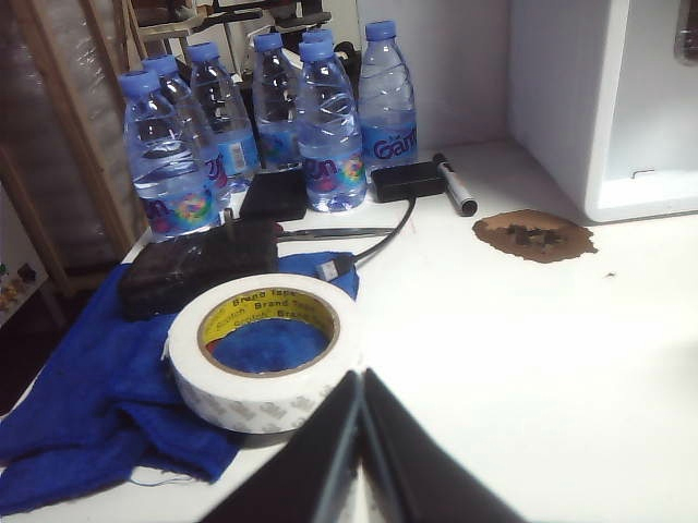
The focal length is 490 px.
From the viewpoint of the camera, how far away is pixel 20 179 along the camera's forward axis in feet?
5.491

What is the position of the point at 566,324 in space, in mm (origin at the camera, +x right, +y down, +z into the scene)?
(141, 42, 337)

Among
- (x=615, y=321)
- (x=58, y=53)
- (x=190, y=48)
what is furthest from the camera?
(x=58, y=53)

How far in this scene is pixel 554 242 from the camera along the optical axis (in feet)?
1.380

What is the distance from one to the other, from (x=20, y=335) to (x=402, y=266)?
5.688 ft

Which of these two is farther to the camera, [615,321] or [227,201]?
[227,201]

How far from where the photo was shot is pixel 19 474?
284mm

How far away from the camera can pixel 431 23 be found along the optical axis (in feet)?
1.858

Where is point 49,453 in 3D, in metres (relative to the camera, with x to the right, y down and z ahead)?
(-0.181, 0.112, 0.291)

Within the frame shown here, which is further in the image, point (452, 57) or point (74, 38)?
point (74, 38)

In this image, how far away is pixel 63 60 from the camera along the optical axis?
151.6cm

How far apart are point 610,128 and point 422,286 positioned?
18.9 centimetres

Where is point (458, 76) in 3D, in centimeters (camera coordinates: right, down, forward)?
(12.1, -22.4, 59.8)

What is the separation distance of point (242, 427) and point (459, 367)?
13.9cm

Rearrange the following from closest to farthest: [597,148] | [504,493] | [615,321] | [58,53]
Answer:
[504,493] < [615,321] < [597,148] < [58,53]

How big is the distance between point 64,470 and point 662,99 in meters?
0.503

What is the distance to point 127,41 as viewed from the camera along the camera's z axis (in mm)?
1957

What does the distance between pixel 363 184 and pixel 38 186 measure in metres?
1.604

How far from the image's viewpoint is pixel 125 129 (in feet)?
1.460

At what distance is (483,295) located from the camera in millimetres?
375

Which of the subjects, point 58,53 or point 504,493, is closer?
point 504,493

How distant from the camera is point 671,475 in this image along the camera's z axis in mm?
243

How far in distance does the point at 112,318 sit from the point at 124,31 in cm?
197.2
